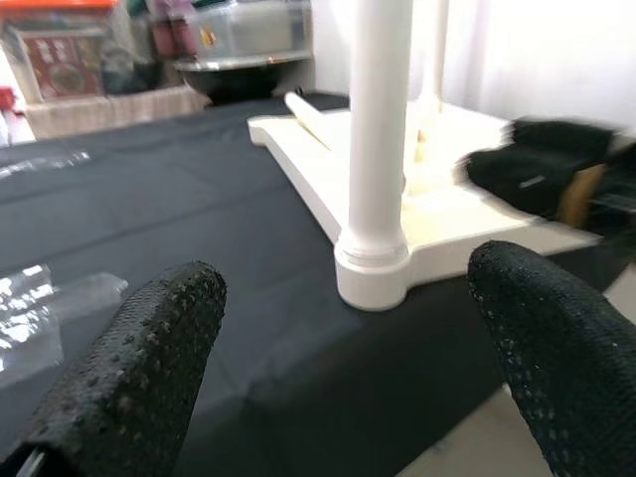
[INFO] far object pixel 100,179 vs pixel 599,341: pixel 100,179
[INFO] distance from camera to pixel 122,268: 13.7 inches
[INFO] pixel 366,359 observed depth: 10.1 inches
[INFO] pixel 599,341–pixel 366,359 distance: 8.1 inches
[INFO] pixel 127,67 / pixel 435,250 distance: 51.6 inches
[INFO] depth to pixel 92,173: 22.6 inches
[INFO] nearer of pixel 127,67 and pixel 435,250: pixel 435,250
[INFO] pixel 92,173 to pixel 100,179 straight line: 1.4 inches
